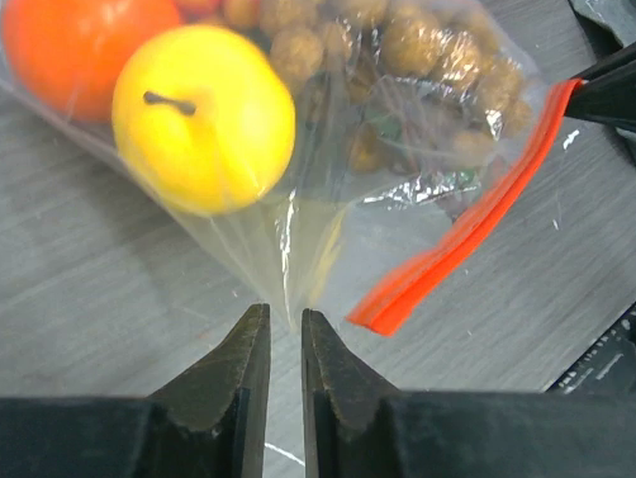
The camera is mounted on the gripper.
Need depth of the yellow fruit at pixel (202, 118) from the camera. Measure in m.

0.194

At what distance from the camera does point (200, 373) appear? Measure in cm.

9.2

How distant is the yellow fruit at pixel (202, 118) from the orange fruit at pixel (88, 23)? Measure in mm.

69

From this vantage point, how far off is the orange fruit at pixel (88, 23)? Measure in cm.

20.7

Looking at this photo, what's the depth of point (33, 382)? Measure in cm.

22.7

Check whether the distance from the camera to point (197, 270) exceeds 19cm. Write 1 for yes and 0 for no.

1

